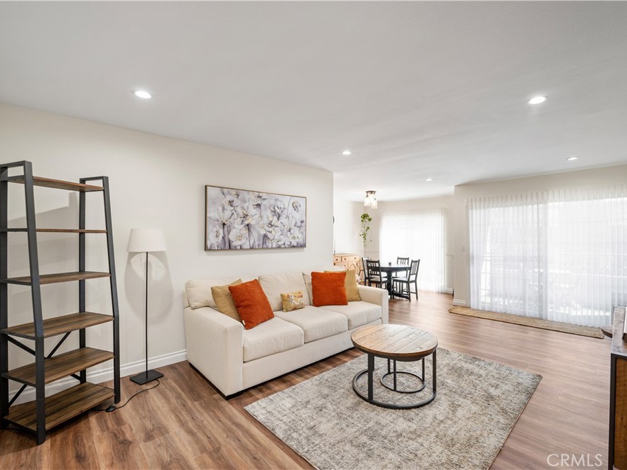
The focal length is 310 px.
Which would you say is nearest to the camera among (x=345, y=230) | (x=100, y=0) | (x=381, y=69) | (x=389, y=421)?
(x=100, y=0)

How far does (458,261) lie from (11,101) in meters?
6.76

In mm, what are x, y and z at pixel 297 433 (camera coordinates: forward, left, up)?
(2192, 107, -1412)

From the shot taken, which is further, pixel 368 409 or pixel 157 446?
pixel 368 409

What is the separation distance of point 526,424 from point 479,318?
316 cm

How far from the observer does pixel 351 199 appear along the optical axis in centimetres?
852

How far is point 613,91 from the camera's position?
2.14 metres

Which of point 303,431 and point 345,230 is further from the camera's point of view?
point 345,230

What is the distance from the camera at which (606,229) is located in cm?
443

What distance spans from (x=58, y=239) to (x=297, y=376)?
253 centimetres

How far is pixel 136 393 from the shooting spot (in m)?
2.79

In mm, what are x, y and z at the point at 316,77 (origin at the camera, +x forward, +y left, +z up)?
(2065, -28, 1062)

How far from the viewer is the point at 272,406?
8.33ft

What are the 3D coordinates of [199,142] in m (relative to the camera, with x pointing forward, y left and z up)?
(3.58, 1.30, 1.07)

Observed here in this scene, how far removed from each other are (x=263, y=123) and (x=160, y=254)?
5.83 feet

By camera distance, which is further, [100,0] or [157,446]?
[157,446]

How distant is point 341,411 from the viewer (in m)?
2.44

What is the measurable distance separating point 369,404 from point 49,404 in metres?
2.48

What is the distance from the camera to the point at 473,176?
17.3 feet

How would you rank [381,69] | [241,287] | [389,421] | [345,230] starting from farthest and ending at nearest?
1. [345,230]
2. [241,287]
3. [389,421]
4. [381,69]

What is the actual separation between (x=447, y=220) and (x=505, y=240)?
226 cm

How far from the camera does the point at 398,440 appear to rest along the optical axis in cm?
209

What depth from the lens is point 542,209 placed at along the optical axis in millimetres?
5037
